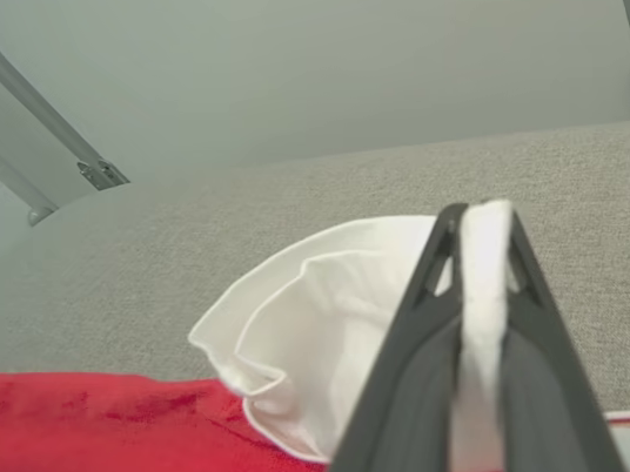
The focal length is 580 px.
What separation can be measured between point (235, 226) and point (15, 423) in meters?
0.156

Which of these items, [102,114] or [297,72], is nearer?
[297,72]

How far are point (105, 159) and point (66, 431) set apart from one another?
855 millimetres

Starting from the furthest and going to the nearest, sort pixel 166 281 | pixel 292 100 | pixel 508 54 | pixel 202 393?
pixel 292 100
pixel 508 54
pixel 166 281
pixel 202 393

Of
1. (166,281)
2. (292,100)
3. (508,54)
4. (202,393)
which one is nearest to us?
(202,393)

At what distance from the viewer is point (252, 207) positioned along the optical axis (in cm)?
41.9

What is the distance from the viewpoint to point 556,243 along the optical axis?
0.758ft

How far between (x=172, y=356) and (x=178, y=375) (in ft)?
0.064

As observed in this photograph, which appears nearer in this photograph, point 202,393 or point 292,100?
point 202,393

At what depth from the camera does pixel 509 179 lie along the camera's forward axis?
28.2 centimetres

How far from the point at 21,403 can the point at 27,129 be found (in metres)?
0.830

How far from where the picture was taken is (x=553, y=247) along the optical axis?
0.232m

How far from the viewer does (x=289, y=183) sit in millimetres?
420

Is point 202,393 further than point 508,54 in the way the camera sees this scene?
No

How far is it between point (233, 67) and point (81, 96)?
0.334 meters

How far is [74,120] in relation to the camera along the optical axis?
1.057 metres

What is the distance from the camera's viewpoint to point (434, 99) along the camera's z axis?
2.121ft

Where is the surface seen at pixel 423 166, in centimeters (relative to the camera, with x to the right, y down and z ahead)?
(6.4, -4.1, 34.0)

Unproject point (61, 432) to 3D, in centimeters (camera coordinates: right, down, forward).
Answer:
(-12.0, 9.5, 32.6)

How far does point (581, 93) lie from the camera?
1.784 ft

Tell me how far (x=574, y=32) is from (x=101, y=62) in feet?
2.211

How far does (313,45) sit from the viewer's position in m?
0.676

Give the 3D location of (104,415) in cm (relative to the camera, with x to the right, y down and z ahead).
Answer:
(-9.7, 8.5, 31.5)
